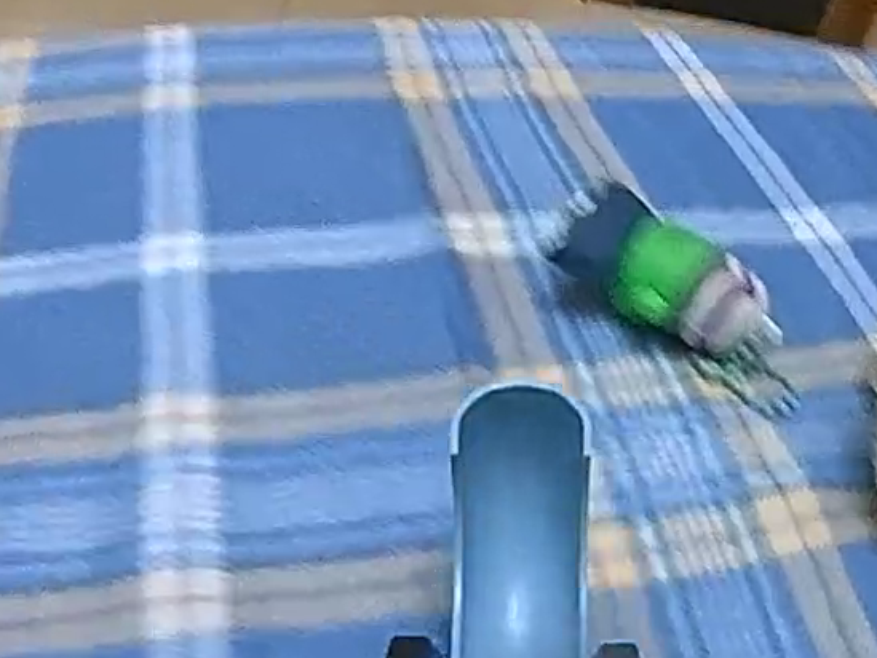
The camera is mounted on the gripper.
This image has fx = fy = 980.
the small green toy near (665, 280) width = 21 millimetres
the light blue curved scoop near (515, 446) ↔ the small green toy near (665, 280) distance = 75 millimetres
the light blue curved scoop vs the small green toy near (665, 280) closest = The light blue curved scoop
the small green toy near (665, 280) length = 49 millimetres
